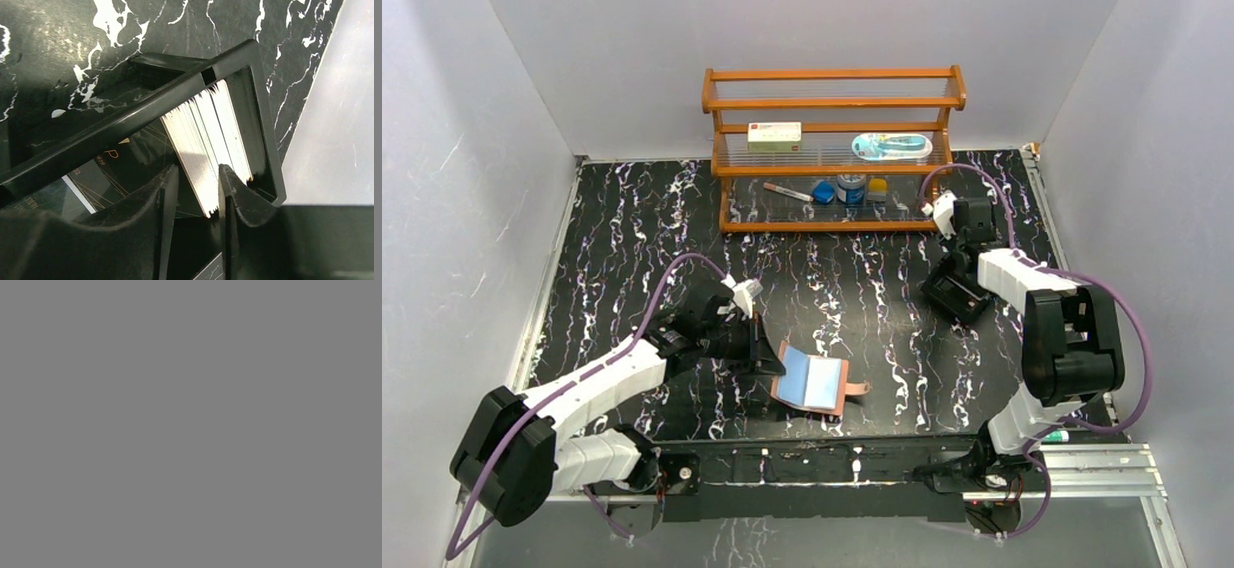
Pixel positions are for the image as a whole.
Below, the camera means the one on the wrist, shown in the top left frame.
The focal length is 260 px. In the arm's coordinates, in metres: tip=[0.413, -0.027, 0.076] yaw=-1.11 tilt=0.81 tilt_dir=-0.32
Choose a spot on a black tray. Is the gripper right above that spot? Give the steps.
Black tray: pixel (136, 115)
Spot straight below the gripper: (148, 139)
Error right in the picture ~ -0.037 m
Error up in the picture ~ 0.040 m
Picture right, in the arm's axes = (cos(yaw), sin(yaw)) = (cos(-1.11), sin(-1.11)) = (0.445, -0.896)
Picture up, in the arm's axes = (-sin(yaw), cos(yaw)) = (0.896, 0.445)
Move = error right * picture right + error up * picture up = -0.037 * (0.445, -0.896) + 0.040 * (0.896, 0.445) = (0.019, 0.051) m
New position = tip + move = (0.413, -0.027) + (0.019, 0.051) = (0.432, 0.024) m
Length of the move = sqrt(0.019**2 + 0.051**2) = 0.054 m
Lined up (within 0.02 m)? 0.054 >= 0.02, so no
